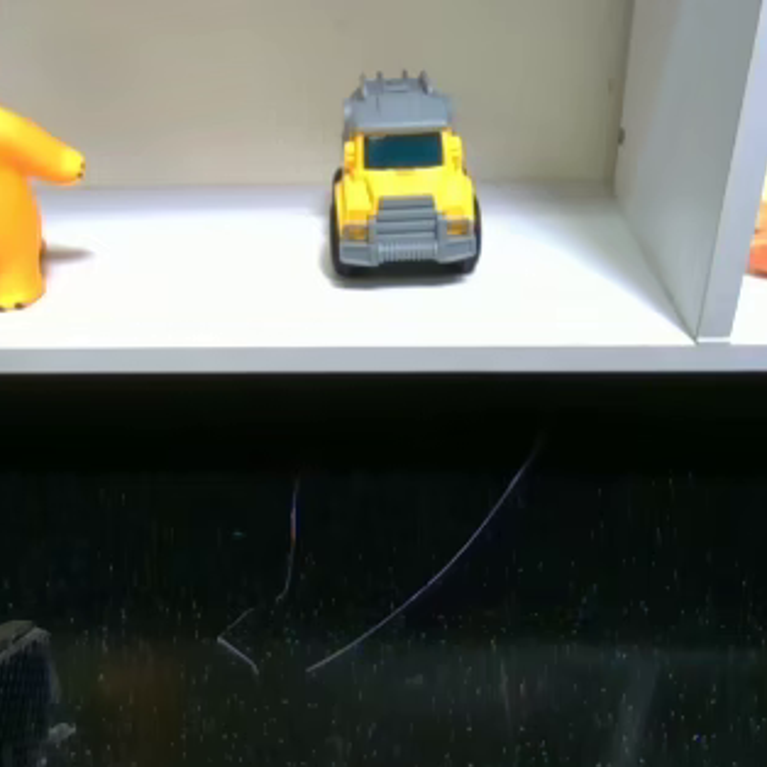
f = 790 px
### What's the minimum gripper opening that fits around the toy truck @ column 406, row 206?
roughly 5.4 cm

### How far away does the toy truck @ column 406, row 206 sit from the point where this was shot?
31.6 cm from the camera.

